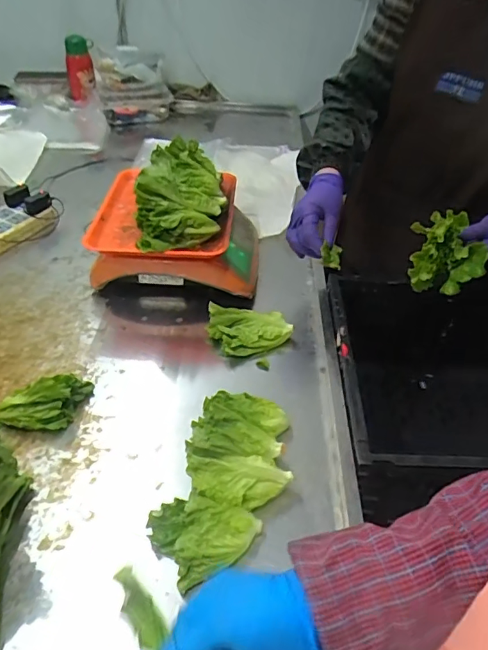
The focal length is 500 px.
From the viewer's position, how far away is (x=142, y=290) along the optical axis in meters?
0.90

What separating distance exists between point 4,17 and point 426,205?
52.70 inches

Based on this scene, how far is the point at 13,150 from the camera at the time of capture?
51.11 inches

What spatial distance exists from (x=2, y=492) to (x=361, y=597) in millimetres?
415

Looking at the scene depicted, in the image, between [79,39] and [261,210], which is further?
[79,39]

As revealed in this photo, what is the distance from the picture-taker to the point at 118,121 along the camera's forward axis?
147.9 cm

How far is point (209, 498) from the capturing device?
0.56 meters

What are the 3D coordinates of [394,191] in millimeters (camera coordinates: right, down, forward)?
(282, -249, 924)

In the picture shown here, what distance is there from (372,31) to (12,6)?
1.16 meters

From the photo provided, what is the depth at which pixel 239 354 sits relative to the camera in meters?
0.78

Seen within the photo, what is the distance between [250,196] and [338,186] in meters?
0.42

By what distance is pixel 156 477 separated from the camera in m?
0.62

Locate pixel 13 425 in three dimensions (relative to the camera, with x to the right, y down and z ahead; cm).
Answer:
(-30.7, 13.4, 66.0)

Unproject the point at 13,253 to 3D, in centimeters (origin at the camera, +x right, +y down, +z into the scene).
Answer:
(-45.8, -14.2, 98.4)

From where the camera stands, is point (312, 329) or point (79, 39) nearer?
point (312, 329)

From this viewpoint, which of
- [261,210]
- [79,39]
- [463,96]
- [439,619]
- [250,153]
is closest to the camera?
[439,619]

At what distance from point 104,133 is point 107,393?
1.06 metres

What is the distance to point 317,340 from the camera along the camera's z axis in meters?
0.81

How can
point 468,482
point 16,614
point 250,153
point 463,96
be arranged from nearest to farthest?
point 468,482, point 16,614, point 463,96, point 250,153

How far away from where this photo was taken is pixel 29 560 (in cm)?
54.2

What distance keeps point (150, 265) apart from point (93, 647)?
541 millimetres

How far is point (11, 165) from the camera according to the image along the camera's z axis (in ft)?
4.23

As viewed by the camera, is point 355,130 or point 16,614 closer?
point 16,614
